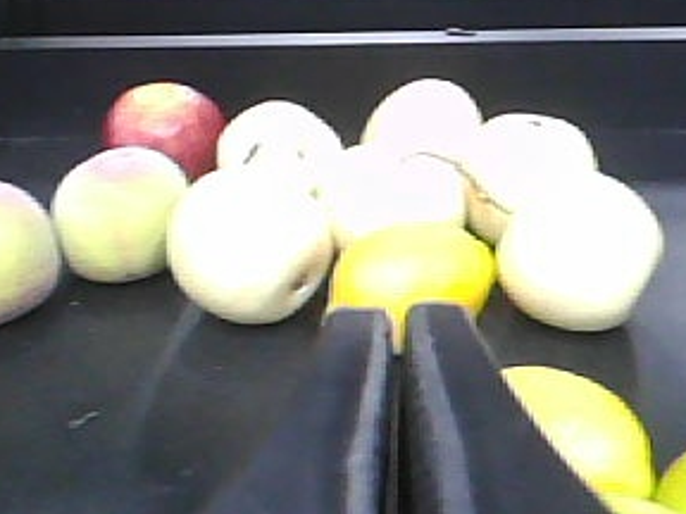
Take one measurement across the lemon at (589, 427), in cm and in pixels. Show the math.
Physical span ≈ 6.7 cm
Endpoints: (529, 367), (651, 488)
Span in the image = √((651 - 529)² + (488 - 367)²) = 172 px
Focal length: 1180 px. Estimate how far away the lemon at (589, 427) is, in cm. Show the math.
Distance from the camera = focal length × physical span / span in the image = 1180 × 6.7 / 172 = 46.0 cm
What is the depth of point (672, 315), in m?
0.62
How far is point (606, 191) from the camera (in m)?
0.60
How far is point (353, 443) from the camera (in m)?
0.09
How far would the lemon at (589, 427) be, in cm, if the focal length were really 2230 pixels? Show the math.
Distance from the camera = focal length × physical span / span in the image = 2230 × 6.7 / 172 = 86.9 cm
